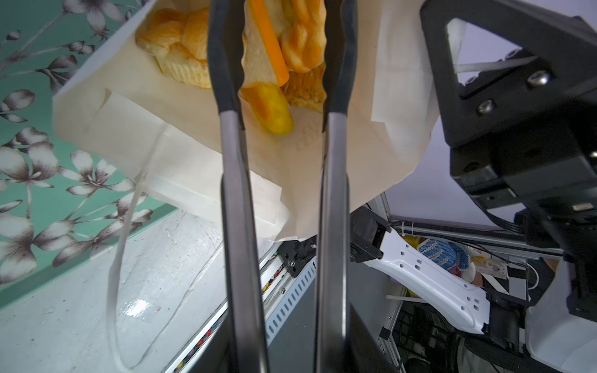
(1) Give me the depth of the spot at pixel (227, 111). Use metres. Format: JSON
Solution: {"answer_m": 0.074}
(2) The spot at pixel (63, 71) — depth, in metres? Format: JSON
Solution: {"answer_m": 0.207}
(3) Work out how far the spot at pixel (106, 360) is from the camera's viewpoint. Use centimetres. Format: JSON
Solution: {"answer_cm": 23.2}
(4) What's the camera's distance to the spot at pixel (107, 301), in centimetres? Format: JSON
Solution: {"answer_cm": 23.3}
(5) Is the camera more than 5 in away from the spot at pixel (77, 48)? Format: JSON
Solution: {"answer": true}
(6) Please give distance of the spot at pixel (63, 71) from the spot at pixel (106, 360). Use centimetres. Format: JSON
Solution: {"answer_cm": 28.9}
